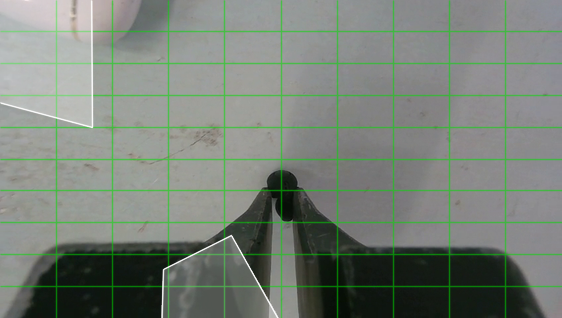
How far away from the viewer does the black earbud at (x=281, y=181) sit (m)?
0.15 metres.
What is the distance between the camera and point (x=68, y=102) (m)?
0.11 metres.
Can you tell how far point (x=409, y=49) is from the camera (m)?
0.15 metres.
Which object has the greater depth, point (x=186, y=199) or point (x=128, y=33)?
Point (x=186, y=199).
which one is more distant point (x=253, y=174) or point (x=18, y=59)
Point (x=253, y=174).
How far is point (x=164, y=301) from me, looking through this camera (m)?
0.03 metres.
